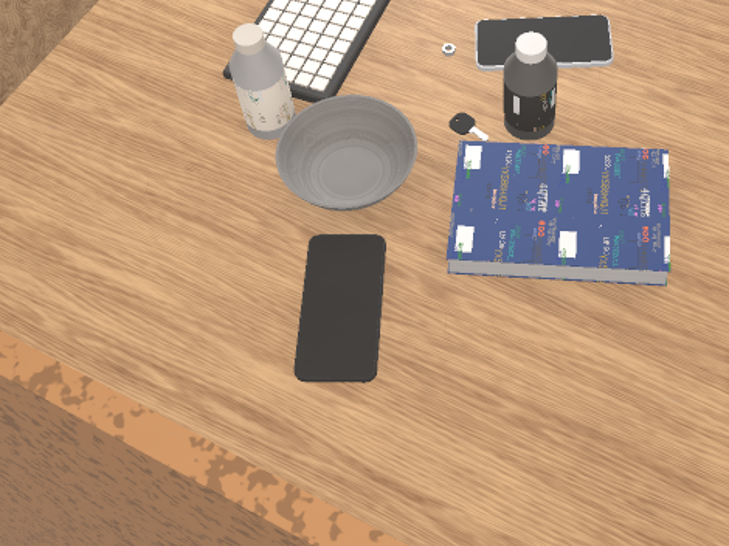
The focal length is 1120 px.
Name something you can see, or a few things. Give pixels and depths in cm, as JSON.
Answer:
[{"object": "phone", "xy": [562, 36], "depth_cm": 122.4}, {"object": "book", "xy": [560, 213], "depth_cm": 108.0}]

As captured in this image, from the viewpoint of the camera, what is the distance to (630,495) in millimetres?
955

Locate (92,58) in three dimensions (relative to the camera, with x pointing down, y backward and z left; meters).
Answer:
(-0.247, -1.291, 0.312)

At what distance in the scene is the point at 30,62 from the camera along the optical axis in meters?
1.338

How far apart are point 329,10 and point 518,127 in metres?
0.278

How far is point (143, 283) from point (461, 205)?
325 millimetres

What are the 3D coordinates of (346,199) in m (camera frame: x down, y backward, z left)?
(-0.075, -1.144, 0.018)

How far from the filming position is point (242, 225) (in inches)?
45.10

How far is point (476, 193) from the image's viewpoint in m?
1.103

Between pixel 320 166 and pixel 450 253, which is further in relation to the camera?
pixel 320 166

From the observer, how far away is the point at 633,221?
3.498ft

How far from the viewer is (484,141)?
113.5cm

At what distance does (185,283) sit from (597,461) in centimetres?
43.5

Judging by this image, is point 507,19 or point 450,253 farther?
point 507,19

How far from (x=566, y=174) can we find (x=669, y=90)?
175mm

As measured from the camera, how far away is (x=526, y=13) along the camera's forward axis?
1.258 meters

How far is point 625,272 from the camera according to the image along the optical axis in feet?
3.436
